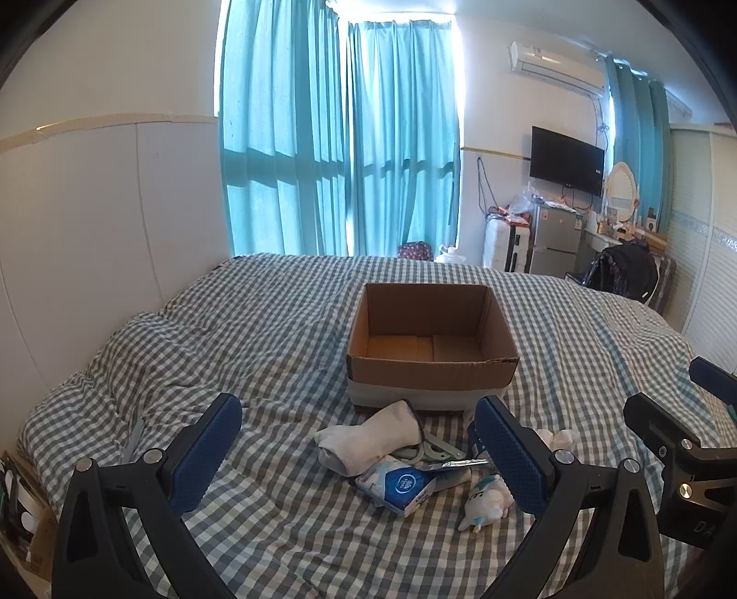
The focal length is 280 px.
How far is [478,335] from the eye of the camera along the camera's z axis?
480 millimetres

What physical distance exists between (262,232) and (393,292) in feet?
3.009

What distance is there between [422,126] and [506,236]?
3.777 ft

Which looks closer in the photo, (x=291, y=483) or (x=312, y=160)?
(x=291, y=483)

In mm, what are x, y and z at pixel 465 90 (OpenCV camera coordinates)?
(838, -1781, 1578)

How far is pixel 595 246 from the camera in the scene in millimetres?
1584

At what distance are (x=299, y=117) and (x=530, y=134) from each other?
175.7 centimetres

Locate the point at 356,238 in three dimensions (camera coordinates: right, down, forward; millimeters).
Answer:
(-20, -685, 2441)

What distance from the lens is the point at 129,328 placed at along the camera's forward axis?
435 mm

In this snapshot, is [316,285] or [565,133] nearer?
[316,285]

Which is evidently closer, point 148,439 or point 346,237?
point 148,439

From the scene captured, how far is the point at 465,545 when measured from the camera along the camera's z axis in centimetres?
19.5

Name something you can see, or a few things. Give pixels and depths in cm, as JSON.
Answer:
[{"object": "tissue pack", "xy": [399, 491], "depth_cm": 24.0}, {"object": "checked duvet", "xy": [231, 350], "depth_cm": 49.3}, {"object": "white sock", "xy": [369, 438], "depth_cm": 28.9}, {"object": "small white plush toy", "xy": [486, 502], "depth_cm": 21.2}]

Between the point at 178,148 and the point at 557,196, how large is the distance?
246.5 centimetres

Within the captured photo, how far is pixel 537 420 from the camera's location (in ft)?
1.067

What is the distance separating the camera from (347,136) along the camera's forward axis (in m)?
1.953

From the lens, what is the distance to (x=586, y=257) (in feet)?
5.664

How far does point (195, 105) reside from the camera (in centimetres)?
54.8
